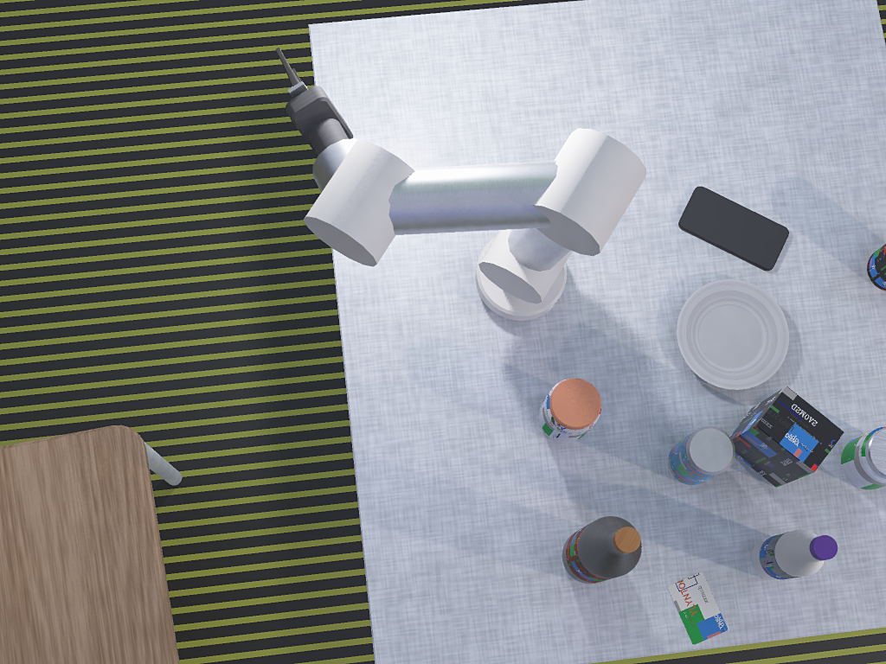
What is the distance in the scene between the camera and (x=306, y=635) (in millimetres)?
2443

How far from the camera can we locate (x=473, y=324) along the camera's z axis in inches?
76.51

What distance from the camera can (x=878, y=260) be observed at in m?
1.938

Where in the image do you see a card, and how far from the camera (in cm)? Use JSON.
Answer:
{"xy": [697, 608], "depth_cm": 186.6}

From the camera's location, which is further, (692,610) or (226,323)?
(226,323)

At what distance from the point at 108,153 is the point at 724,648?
1496mm

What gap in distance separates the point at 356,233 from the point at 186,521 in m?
1.145

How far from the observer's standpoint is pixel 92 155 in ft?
8.628

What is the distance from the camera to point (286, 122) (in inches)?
104.85

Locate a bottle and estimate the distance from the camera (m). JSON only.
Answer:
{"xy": [792, 554], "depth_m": 1.728}

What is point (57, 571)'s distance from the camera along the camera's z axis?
2.001m

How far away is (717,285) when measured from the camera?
6.413 feet

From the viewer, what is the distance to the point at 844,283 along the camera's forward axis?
1.983m

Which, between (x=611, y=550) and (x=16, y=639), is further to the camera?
(x=16, y=639)

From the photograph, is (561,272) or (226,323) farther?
(226,323)

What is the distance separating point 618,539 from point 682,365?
1.422 feet

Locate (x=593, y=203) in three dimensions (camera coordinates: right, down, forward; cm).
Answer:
(16.4, -14.1, 148.4)

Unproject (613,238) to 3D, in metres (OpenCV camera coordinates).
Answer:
(0.250, -0.137, 1.982)

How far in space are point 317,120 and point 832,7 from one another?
921 millimetres
